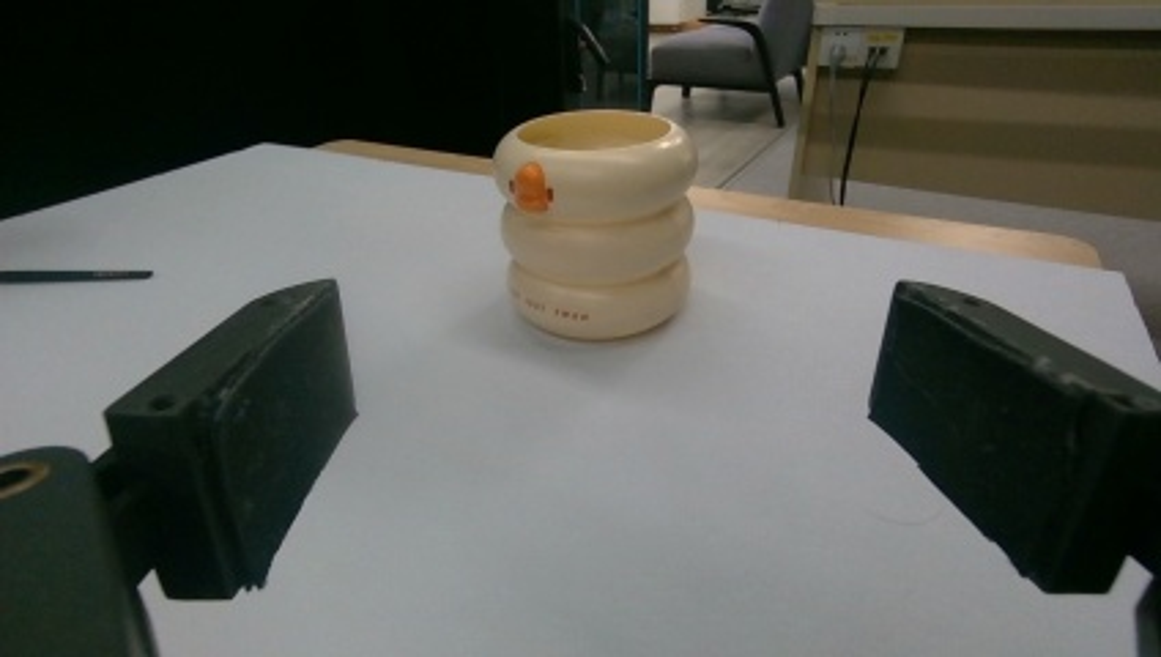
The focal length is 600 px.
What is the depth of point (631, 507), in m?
0.219
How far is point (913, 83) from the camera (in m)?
1.319
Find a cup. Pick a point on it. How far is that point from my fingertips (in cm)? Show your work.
Where the fingertips would meet: pixel (625, 362), depth ≈ 11.2 cm
Cup: pixel (595, 223), depth ≈ 27.4 cm
Ahead = object depth − fingertip depth = 27.4 − 11.2 = 16.2 cm
Right of the fingertips ≈ -0.1 cm
Down from the fingertips ≈ -5.5 cm
Straight-line distance = √(ahead² + right² + down²) = √(16.2² + (-0.1)² + (-5.5)²) = 17.1 cm
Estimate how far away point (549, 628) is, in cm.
18.1
